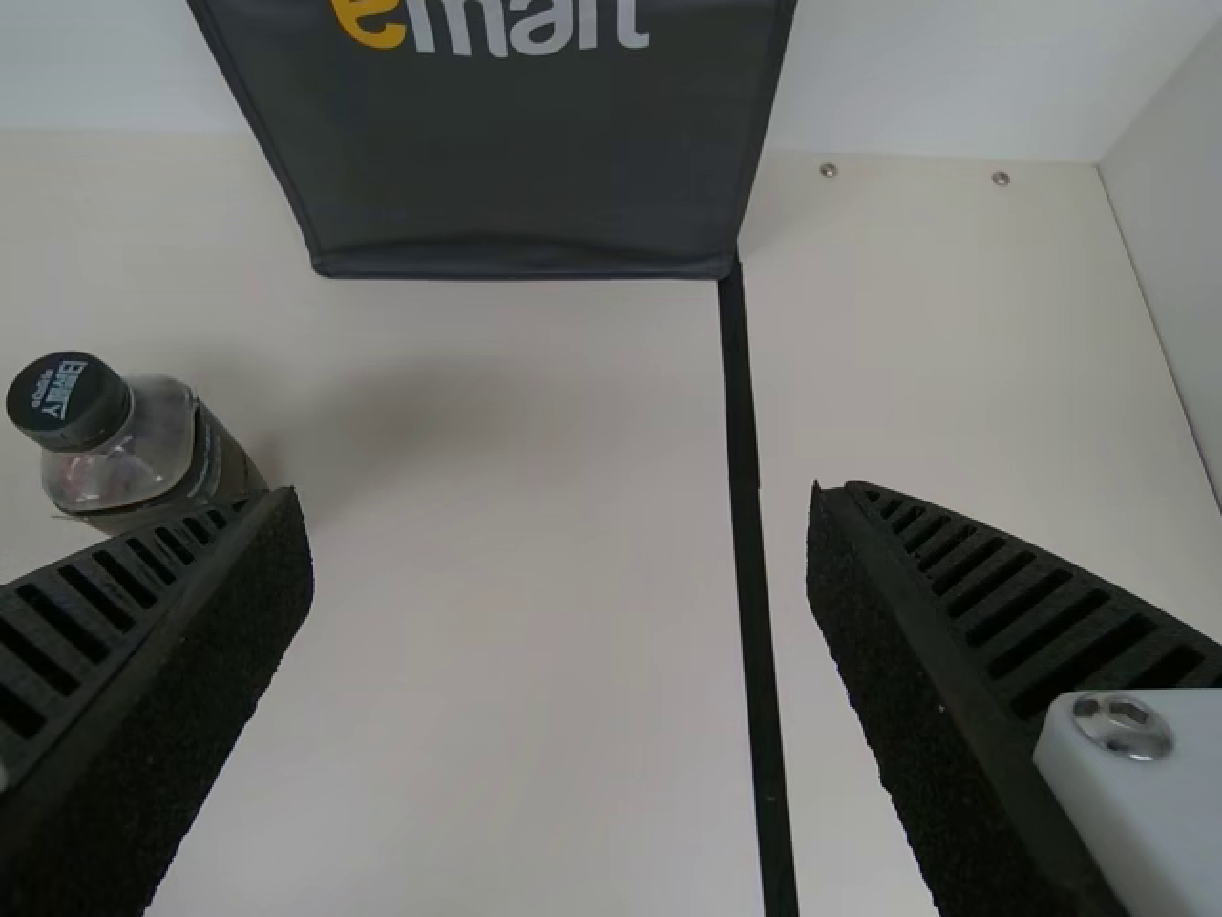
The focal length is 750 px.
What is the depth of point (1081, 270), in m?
0.56
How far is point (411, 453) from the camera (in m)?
0.47
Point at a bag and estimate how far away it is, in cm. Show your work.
Pixel: (447, 138)
Opposite edges: (258, 139), (762, 139)
Apparent span = 762 − 258 = 504 px
Real span ≈ 29.0 cm
Distance = focal length × real span ÷ apparent span = 750 × 29.0 ÷ 504 = 43.2 cm
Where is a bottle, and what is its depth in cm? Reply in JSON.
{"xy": [138, 453], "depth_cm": 32.4}
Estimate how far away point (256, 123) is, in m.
0.42
